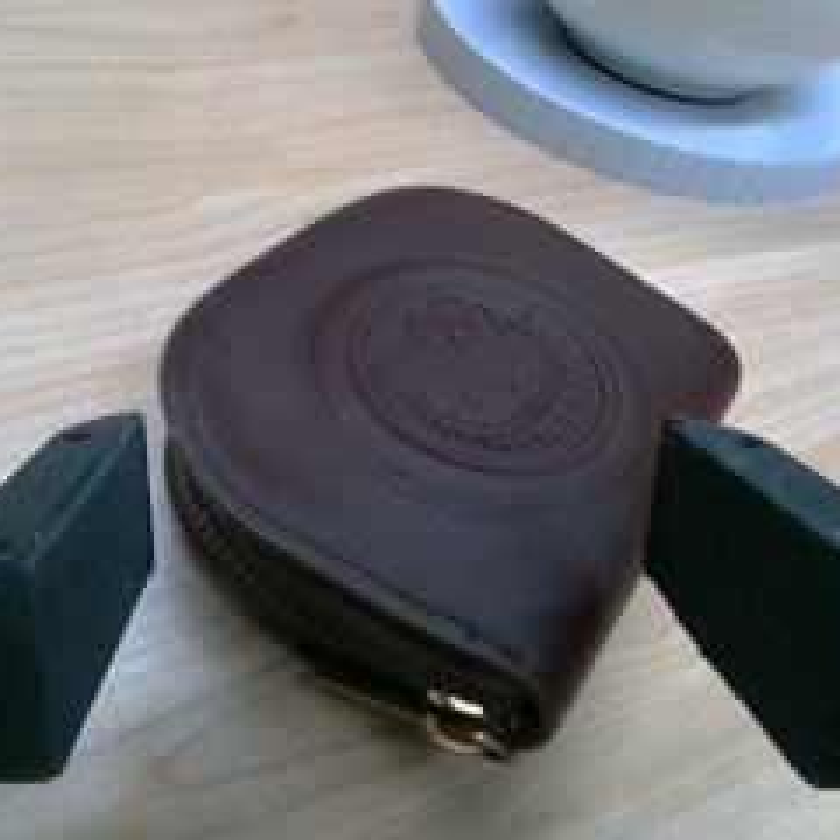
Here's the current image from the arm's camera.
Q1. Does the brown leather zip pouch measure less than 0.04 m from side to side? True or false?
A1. false

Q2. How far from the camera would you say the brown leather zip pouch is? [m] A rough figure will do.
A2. 0.13 m

